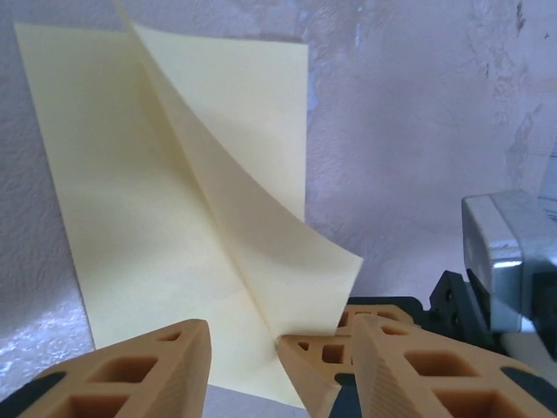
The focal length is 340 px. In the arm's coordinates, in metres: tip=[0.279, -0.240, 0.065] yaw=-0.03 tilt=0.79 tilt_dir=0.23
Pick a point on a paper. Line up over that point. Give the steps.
Paper: pixel (163, 257)
Where the gripper would land: (187, 271)
Gap right in the image: about -0.009 m
Gap up in the image: about 0.009 m
Image right, in the arm's axes = (cos(yaw), sin(yaw)) = (cos(-0.03), sin(-0.03)) = (1.000, -0.030)
Image up, in the arm's axes = (-sin(yaw), cos(yaw)) = (0.030, 1.000)
Move = gap right * image right + gap up * image up = -0.009 * (1.000, -0.030) + 0.009 * (0.030, 1.000) = (-0.009, 0.009) m
Goal = tip + move = (0.279, -0.240) + (-0.009, 0.009) = (0.270, -0.231) m
Length of the move = sqrt((-0.009)^2 + 0.009^2) = 0.013 m
Lined up before the move (within 0.02 m)? 0.013 < 0.02, so yes
